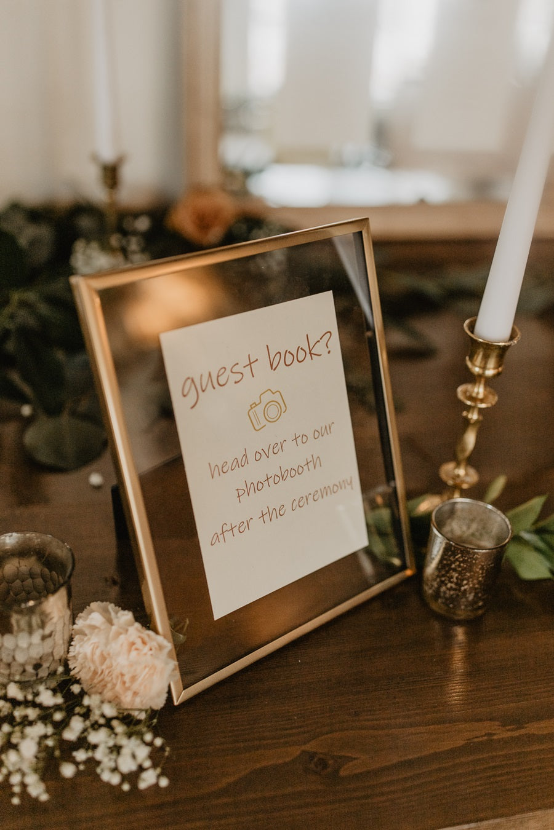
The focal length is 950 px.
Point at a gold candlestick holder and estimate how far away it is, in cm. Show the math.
Position in the image: (476, 405)
Edge pixels: (454, 496), (474, 317)
Size in pixels = √((474 - 454)² + (496 - 317)²) = 180 px
Actual size ≈ 12.2 cm
Distance from the camera = focal length × actual size / size in pixels = 950 × 12.2 / 180 = 64.4 cm
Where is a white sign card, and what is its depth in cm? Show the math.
Position in the image: (266, 446)
Edge pixels: (256, 308), (274, 590)
Size in pixels = √((274 - 256)² + (590 - 308)²) = 283 px
Actual size ≈ 17.0 cm
Distance from the camera = focal length × actual size / size in pixels = 950 × 17.0 / 283 = 57.1 cm
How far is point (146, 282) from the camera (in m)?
0.509
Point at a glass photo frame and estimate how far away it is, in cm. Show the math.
Position in the image: (251, 438)
Edge pixels: (240, 246), (264, 654)
Size in pixels = √((264 - 240)² + (654 - 246)²) = 409 px
Actual size ≈ 24.4 cm
Distance from the camera = focal length × actual size / size in pixels = 950 × 24.4 / 409 = 56.7 cm
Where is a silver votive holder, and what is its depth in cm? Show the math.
Position in the image: (463, 557)
Edge pixels: (452, 618), (475, 501)
Size in pixels = √((475 - 452)² + (618 - 501)²) = 119 px
Actual size ≈ 7.8 cm
Distance from the camera = focal length × actual size / size in pixels = 950 × 7.8 / 119 = 62.3 cm
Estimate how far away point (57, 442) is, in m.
0.744
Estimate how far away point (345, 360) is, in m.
0.604
